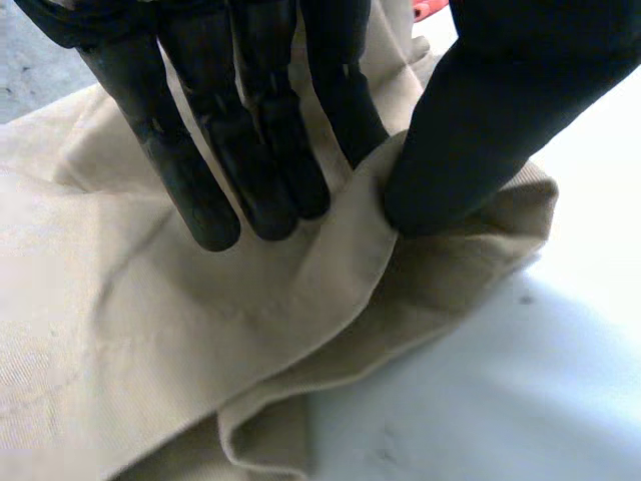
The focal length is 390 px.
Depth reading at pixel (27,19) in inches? ~21.7in
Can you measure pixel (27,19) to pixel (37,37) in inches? ~0.9in
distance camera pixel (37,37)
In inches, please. ~22.1in
